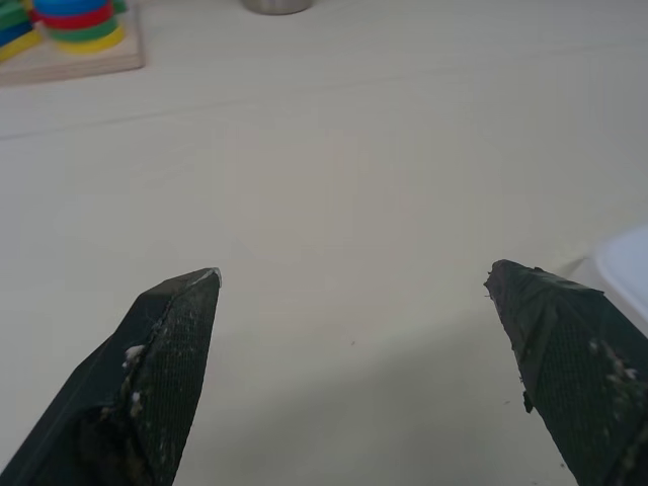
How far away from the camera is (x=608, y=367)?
62mm

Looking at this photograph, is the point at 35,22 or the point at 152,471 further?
the point at 35,22

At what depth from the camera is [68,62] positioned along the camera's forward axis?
28.0 cm

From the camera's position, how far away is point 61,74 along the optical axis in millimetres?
274

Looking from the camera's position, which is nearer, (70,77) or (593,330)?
(593,330)

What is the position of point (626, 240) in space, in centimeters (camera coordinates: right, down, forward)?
(13.6, -0.3, 17.7)

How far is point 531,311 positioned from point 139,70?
0.295 metres

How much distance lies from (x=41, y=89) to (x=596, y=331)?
12.85 inches

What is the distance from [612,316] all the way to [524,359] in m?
0.021

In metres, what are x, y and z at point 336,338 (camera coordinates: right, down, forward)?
(0.005, 0.031, 0.137)

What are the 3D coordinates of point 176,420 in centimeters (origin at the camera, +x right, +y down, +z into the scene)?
(-2.6, 3.1, 7.1)

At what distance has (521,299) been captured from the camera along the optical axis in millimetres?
86

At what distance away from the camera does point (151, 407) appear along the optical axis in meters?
0.063

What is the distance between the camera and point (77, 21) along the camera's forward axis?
0.905 feet

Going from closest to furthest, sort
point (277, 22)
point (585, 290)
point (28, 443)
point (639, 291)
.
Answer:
point (28, 443)
point (585, 290)
point (639, 291)
point (277, 22)

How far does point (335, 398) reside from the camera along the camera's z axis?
0.113 m

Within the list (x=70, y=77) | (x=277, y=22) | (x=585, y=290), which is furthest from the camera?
(x=277, y=22)

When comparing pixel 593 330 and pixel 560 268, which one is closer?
pixel 593 330

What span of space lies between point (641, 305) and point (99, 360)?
0.183m

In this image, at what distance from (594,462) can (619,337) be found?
21mm

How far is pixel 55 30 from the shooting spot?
281 millimetres

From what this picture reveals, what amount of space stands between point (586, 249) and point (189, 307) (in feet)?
0.572

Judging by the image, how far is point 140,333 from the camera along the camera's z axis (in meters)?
0.066
